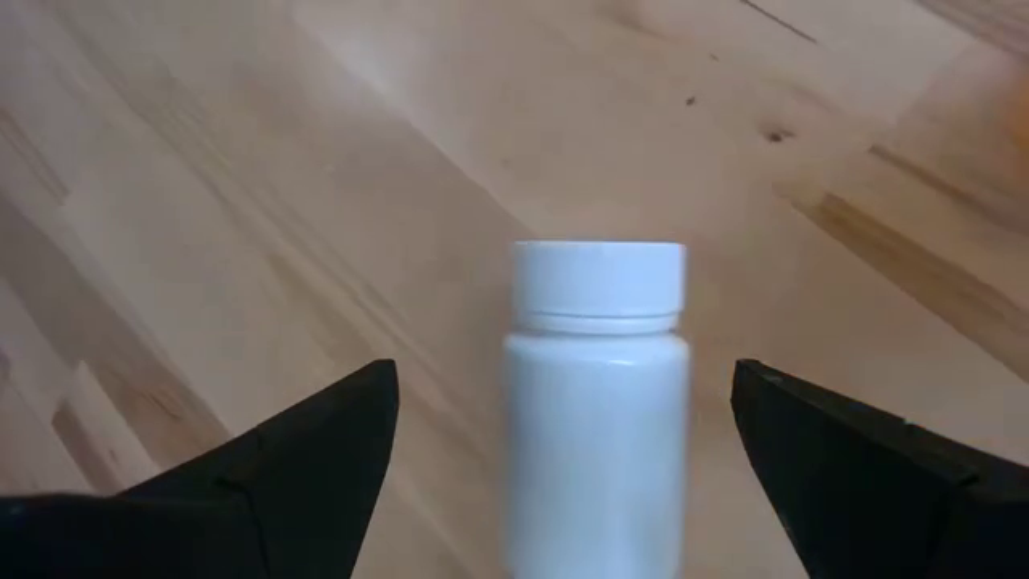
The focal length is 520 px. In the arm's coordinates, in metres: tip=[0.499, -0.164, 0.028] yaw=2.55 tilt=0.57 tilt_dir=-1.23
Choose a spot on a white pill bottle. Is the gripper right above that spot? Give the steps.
White pill bottle: at (595, 348)
Where the gripper would land: (574, 378)
Gap right in the picture ≈ 0.009 m
Gap up in the picture ≈ 0.008 m
Picture right, in the arm's axes = (cos(yaw), sin(yaw)) = (cos(2.55), sin(2.55)) = (-0.830, 0.558)
Picture up, in the arm's axes = (-sin(yaw), cos(yaw)) = (-0.558, -0.830)
Move = gap right · picture right + gap up · picture up = 0.009 · (-0.830, 0.558) + 0.008 · (-0.558, -0.830) = (-0.012, -0.002) m
Target = tip + move = (0.499, -0.164) + (-0.012, -0.002) = (0.487, -0.166) m
Length of the move = √((-0.012)² + (-0.002)²) = 0.012 m
Lined up (within 0.02 m)? 0.012 < 0.02, so yes
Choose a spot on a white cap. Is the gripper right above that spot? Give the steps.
White cap: at (581, 279)
Where the gripper would land: (574, 378)
Gap right in the picture ≈ 0.005 m
Gap up in the picture ≈ 0.021 m
Picture right, in the arm's axes = (cos(yaw), sin(yaw)) = (cos(2.55), sin(2.55)) = (-0.830, 0.558)
Picture up, in the arm's axes = (-sin(yaw), cos(yaw)) = (-0.558, -0.830)
Move = gap right · picture right + gap up · picture up = 0.005 · (-0.830, 0.558) + 0.021 · (-0.558, -0.830) = (-0.016, -0.015) m
Target = tip + move = (0.499, -0.164) + (-0.016, -0.015) = (0.483, -0.179) m
Length of the move = √((-0.016)² + (-0.015)²) = 0.022 m
Lined up (within 0.02 m)? 0.022 ≥ 0.02, so no
